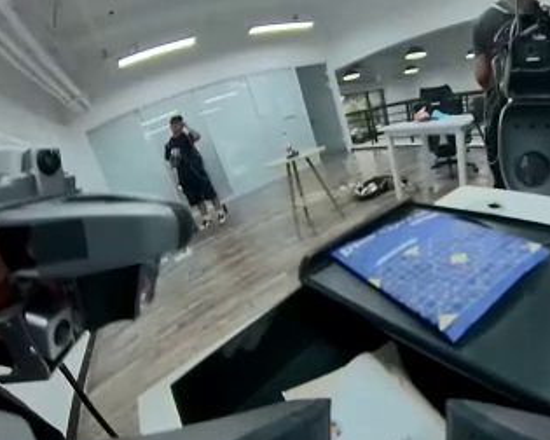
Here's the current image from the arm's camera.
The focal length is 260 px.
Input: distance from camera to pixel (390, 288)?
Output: I'd estimate 0.13 m.
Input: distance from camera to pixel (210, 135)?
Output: I'd estimate 5.16 m.
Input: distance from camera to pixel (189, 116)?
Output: I'd estimate 5.03 m.
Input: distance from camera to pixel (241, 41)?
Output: I'd estimate 5.13 m.
